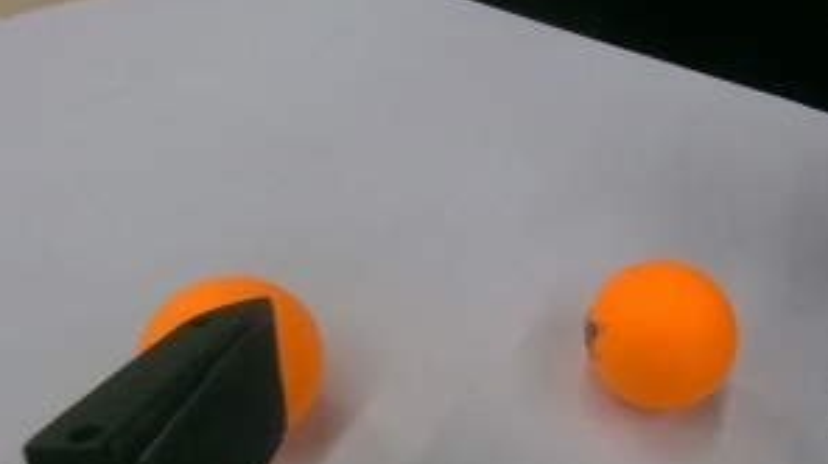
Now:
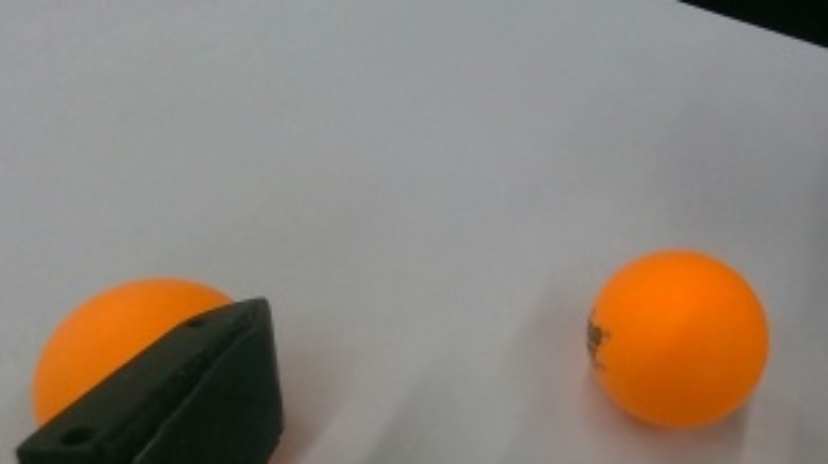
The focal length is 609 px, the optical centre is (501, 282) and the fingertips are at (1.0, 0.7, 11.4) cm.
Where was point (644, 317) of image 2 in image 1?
[633, 314]
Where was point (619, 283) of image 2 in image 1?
[612, 286]
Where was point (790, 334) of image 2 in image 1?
[760, 336]
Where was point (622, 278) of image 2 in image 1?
[615, 281]
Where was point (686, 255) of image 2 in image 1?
[669, 264]
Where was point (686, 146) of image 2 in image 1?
[671, 182]
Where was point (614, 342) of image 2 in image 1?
[607, 335]
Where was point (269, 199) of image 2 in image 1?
[317, 217]
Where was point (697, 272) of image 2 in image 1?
[679, 278]
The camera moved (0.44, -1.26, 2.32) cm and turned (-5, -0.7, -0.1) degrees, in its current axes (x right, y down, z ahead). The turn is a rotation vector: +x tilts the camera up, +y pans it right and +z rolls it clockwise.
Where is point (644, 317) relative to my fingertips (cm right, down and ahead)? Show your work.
In image 1: (633, 314)
Lens distortion: small
Without the rotation = (633, 314) rotated by (5, 0.7, 0.1) degrees = (641, 261)
Parallax in y = 261 − 317 = -56 px
Pixels from centre = 261 − 282 = -21 px
Depth = (focal length × move down − pixels from centre × move ahead) ÷ parallax = (609 × (-1.26) − (-21) × 2.32) ÷ (-56) = (-767.34 − (-48.72)) ÷ (-56) = -718.62 ÷ (-56) = 12.8 cm
Right of the camera = (x − centre x) × depth ÷ focal length = (644 − 501) × 12.8 ÷ 609 = 3.0 cm
Down from the camera = (y − centre y) × depth ÷ focal length = (317 − 282) × 12.8 ÷ 609 = 0.7 cm
From the fingertips = (right, down, depth) − fingertips = (3.0, 0.7, 12.8) − (1.0, 0.7, 11.4) = (2.0, 0.0, 1.4) cm
Would the fingertips close on that exact spot? maybe
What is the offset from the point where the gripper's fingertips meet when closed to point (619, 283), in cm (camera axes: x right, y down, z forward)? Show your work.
In image 1: (612, 286)
Lens distortion: small
Without the rotation = (612, 286) rotated by (5, 0.7, 0.1) degrees = (620, 233)
Parallax in y = 233 − 283 = -50 px
Pixels from centre = 233 − 282 = -49 px
Depth = (focal length × move down − pixels from centre × move ahead) ÷ parallax = (609 × (-1.26) − (-49) × 2.32) ÷ (-50) = (-767.34 − (-113.68)) ÷ (-50) = -653.66 ÷ (-50) = 13.1 cm
Right of the camera = (x − centre x) × depth ÷ focal length = (619 − 501) × 13.1 ÷ 609 = 2.5 cm
Down from the camera = (y − centre y) × depth ÷ focal length = (283 − 282) × 13.1 ÷ 609 = 0.0 cm
From the fingertips = (right, down, depth) − fingertips = (2.5, 0.0, 13.1) − (1.0, 0.7, 11.4) = (1.5, -0.7, 1.7) cm
Would the fingertips close on that exact spot? no
